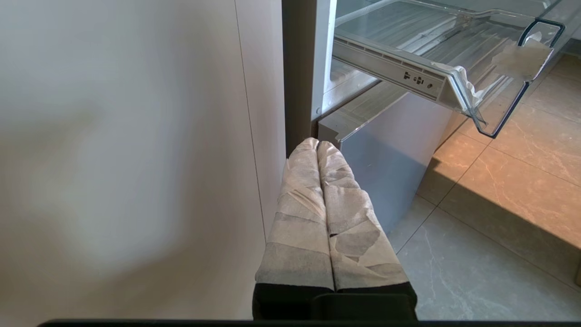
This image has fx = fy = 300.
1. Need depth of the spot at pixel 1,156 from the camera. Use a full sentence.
The distance between the lens and the spot at pixel 1,156 is 21.6 centimeters.
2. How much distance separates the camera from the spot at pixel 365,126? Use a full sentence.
From where the picture was taken, the spot at pixel 365,126 is about 48.3 centimeters away.
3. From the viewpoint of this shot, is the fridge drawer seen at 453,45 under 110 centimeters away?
yes
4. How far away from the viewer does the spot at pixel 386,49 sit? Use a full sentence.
The photo places the spot at pixel 386,49 at a depth of 41.5 centimeters.
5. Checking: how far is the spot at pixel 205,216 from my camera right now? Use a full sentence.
From the viewpoint of this photo, the spot at pixel 205,216 is 42.4 centimeters away.
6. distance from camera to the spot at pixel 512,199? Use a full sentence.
The distance between the lens and the spot at pixel 512,199 is 132.5 centimeters.
